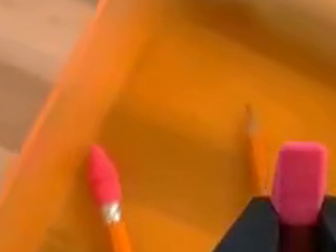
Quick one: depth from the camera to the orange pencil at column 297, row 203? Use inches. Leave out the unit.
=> 3.8
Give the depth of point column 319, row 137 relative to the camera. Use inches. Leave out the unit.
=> 9.1
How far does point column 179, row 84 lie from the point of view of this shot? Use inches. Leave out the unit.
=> 9.1
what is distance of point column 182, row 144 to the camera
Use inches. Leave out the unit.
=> 8.9
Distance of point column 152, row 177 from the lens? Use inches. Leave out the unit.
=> 8.7
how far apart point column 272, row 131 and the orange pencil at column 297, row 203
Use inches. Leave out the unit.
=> 5.3
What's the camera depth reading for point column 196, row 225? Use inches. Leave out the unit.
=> 8.6
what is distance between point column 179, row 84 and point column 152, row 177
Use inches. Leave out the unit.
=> 1.7
